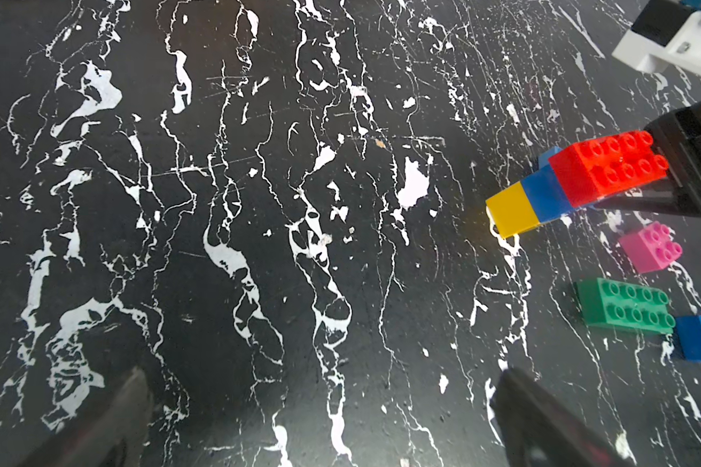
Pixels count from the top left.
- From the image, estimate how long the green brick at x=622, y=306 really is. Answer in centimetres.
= 6.9
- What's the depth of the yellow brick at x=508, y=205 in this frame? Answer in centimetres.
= 27.6
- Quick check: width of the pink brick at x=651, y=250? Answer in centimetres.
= 3.7
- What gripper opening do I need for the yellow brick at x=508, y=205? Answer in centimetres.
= 3.1
